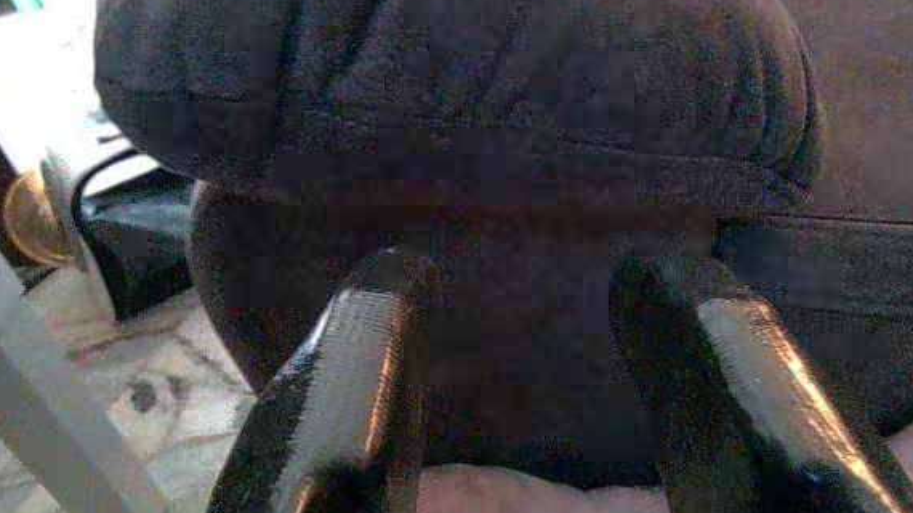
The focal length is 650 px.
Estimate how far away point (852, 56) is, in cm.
35.1
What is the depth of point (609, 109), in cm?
19.4
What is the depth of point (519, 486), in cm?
31.8
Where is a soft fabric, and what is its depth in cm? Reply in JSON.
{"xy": [492, 26], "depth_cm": 17.9}
